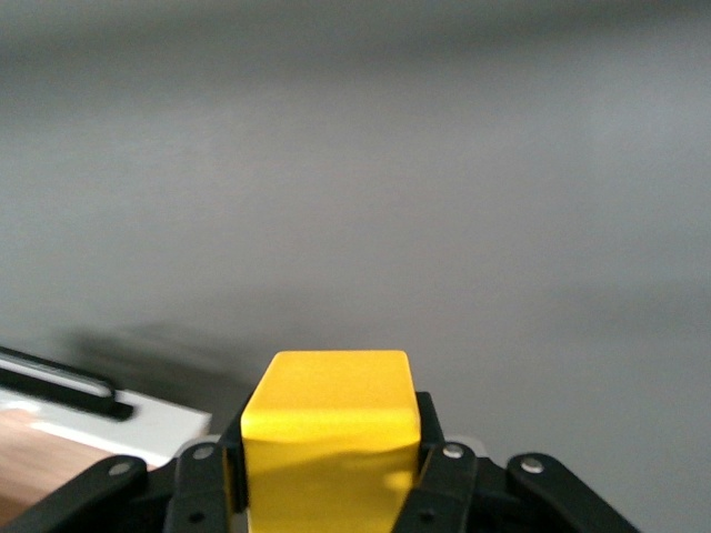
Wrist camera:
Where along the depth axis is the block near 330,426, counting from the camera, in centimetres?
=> 12
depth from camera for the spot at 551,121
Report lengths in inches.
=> 18
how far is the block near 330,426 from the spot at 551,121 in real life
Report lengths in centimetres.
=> 46
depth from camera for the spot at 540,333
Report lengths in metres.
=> 0.52
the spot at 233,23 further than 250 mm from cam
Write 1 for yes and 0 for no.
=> 1
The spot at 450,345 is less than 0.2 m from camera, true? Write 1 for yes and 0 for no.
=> 0
